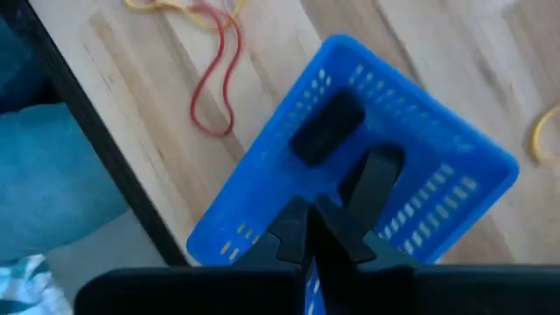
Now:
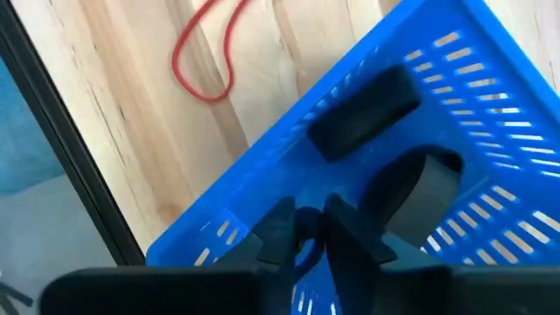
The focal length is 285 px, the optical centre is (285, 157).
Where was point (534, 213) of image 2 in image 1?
[463, 179]
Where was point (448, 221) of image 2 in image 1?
[412, 198]
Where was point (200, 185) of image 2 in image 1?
hidden
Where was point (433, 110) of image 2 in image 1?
[380, 115]
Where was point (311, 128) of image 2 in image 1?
[293, 143]
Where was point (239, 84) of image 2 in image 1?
[238, 120]
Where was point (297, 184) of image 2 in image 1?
[292, 187]
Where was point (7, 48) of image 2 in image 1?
[85, 124]
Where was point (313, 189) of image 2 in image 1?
[305, 189]
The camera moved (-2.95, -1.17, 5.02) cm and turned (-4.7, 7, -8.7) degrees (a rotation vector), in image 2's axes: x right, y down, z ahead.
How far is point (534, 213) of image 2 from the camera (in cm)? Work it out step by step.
Same point in image 1: (463, 179)
Lens distortion: small
With the camera's turn undone = (463, 179) rotated by (4.7, -7, 8.7) degrees = (414, 177)
Parallax in x = 414 - 534 = -120 px
Pixels from centre = 414 - 285 = 129 px
Depth = (focal length * move right - pixels from centre * move ahead) / parallax = (285 * (-2.95) - 129 * 5.02) / (-120) = (-840.75 - 647.58) / (-120) = -1488.33 / (-120) = 12.4 cm
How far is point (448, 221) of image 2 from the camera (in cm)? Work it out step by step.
Same point in image 1: (412, 198)
Lens distortion: small
With the camera's turn undone = (412, 198) rotated by (4.7, -7, 8.7) degrees = (366, 188)
Parallax in x = 366 - 448 = -82 px
Pixels from centre = 366 - 285 = 81 px
Depth = (focal length * move right - pixels from centre * move ahead) / parallax = (285 * (-2.95) - 81 * 5.02) / (-82) = (-840.75 - 406.62) / (-82) = -1247.37 / (-82) = 15.2 cm
